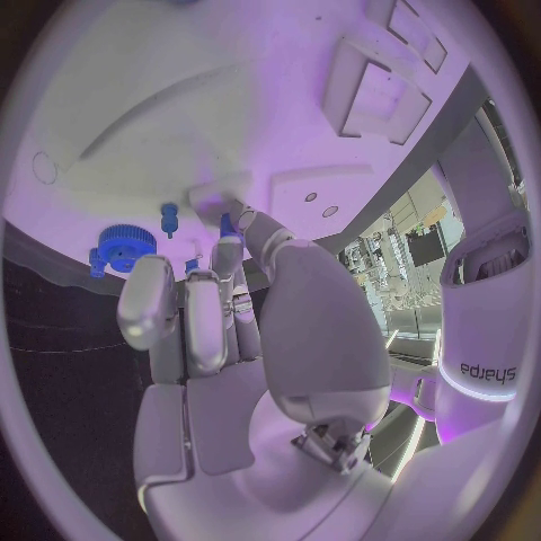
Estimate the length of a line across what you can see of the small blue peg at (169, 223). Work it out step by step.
True span ≈ 2.3 cm
Edges: (169, 203), (169, 238)
Span in pixels = 238 - 203 = 35 px
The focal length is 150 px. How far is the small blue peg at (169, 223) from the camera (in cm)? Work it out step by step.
Depth = focal length × true span / span in pixels = 150 × 2.3 / 35 = 9.9 cm
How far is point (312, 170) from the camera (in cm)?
11.7
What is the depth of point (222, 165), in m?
0.092
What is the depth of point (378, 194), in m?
0.190
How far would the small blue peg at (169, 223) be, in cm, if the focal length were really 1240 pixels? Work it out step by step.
Depth = focal length × true span / span in pixels = 1240 × 2.3 / 35 = 81.5 cm
